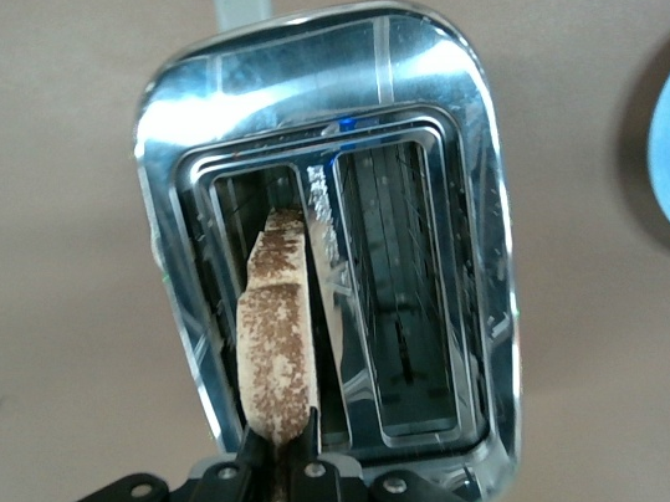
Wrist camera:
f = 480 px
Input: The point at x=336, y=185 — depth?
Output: 19.7 centimetres.
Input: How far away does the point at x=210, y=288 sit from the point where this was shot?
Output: 21.3 centimetres.
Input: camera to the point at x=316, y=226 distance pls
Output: 20.1 centimetres.
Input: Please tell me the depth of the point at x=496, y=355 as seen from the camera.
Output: 21.8 centimetres.
